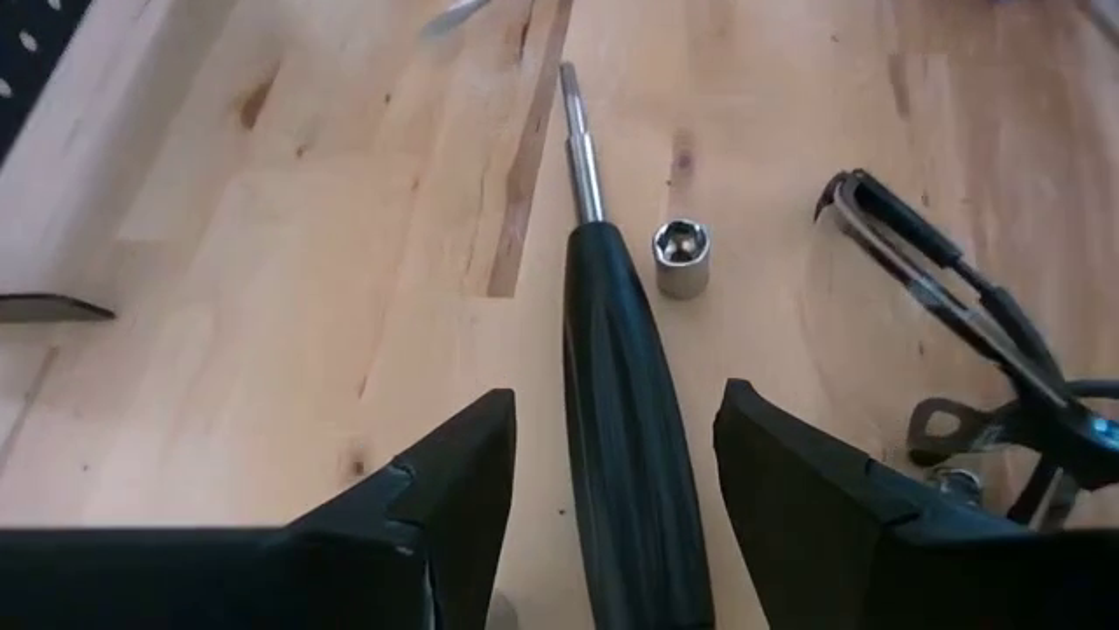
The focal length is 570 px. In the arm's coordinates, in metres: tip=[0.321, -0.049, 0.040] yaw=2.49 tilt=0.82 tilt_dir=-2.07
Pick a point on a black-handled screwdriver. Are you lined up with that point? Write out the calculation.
Black-handled screwdriver: at (632, 464)
Going straight down, the gripper lands at: (625, 451)
Gap right in the picture ≈ 0.001 m
Gap up in the picture ≈ -0.003 m
Picture right, in the arm's axes = (cos(yaw), sin(yaw)) = (cos(2.49), sin(2.49)) = (-0.795, 0.606)
Picture up, in the arm's axes = (-sin(yaw), cos(yaw)) = (-0.606, -0.795)
Move = gap right × picture right + gap up × picture up = 0.001 × (-0.795, 0.606) + (-0.003) × (-0.606, -0.795) = (0.001, 0.003) m
Target = tip + move = (0.321, -0.049) + (0.001, 0.003) = (0.322, -0.046) m
Length of the move = √(0.001² + 0.003²) = 0.003 m
Lined up (within 0.02 m)? 0.003 < 0.02, so yes
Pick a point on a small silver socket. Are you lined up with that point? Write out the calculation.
Small silver socket: at (682, 238)
Going straight down, the gripper lands at: (625, 451)
Gap right in the picture ≈ 0.019 m
Gap up in the picture ≈ 0.061 m
Picture right, in the arm's axes = (cos(yaw), sin(yaw)) = (cos(2.49), sin(2.49)) = (-0.795, 0.606)
Picture up, in the arm's axes = (-sin(yaw), cos(yaw)) = (-0.606, -0.795)
Move = gap right × picture right + gap up × picture up = 0.019 × (-0.795, 0.606) + 0.061 × (-0.606, -0.795) = (-0.052, -0.037) m
Target = tip + move = (0.321, -0.049) + (-0.052, -0.037) = (0.269, -0.086) m
Length of the move = √((-0.052)² + (-0.037)²) = 0.064 m
Lined up (within 0.02 m)? 0.064 ≥ 0.02, so no
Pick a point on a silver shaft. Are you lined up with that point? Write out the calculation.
Silver shaft: at (581, 146)
Going straight down, the gripper lands at: (625, 451)
Gap right in the picture ≈ -0.012 m
Gap up in the picture ≈ 0.113 m
Picture right, in the arm's axes = (cos(yaw), sin(yaw)) = (cos(2.49), sin(2.49)) = (-0.795, 0.606)
Picture up, in the arm's axes = (-sin(yaw), cos(yaw)) = (-0.606, -0.795)
Move = gap right × picture right + gap up × picture up = -0.012 × (-0.795, 0.606) + 0.113 × (-0.606, -0.795) = (-0.059, -0.097) m
Target = tip + move = (0.321, -0.049) + (-0.059, -0.097) = (0.262, -0.146) m
Length of the move = √((-0.059)² + (-0.097)²) = 0.114 m
Lined up (within 0.02 m)? 0.114 ≥ 0.02, so no
